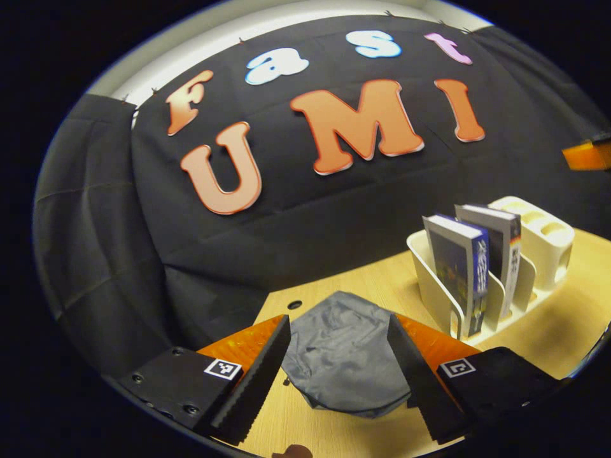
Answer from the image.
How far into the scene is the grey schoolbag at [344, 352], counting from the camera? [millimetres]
347 millimetres
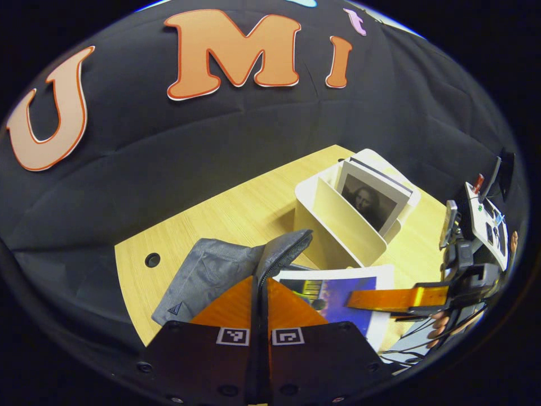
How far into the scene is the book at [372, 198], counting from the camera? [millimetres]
346 millimetres
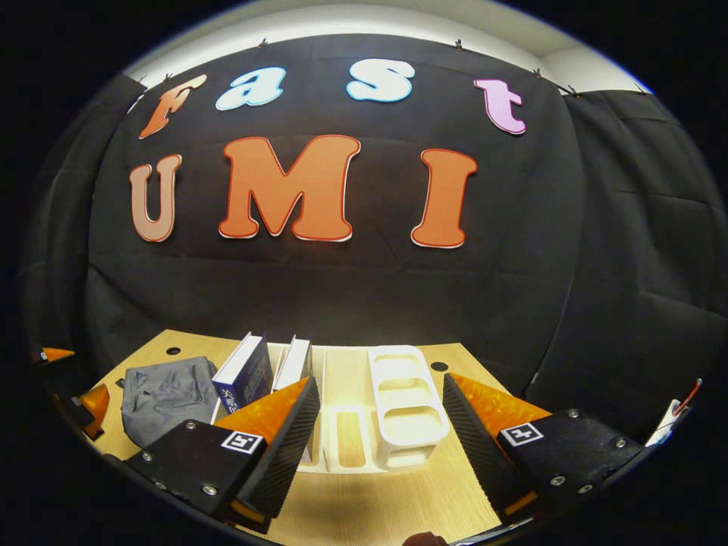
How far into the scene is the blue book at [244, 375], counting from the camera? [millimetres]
264 millimetres
